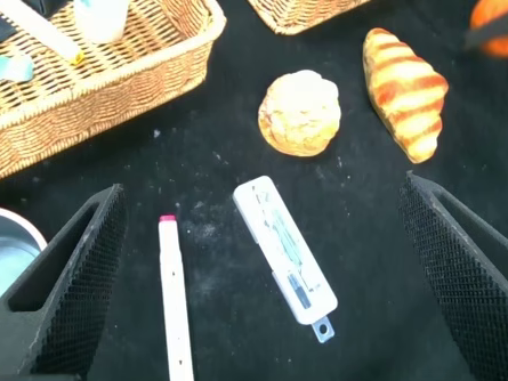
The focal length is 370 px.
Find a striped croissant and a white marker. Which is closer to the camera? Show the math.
Striped croissant: at (408, 89), depth ≈ 36.5 cm
White marker: at (172, 269), depth ≈ 27.4 cm
Compare the depths: 27.4 < 36.5
Answer: white marker
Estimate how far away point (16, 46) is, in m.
0.300
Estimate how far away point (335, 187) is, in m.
0.352
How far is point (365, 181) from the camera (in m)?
0.363
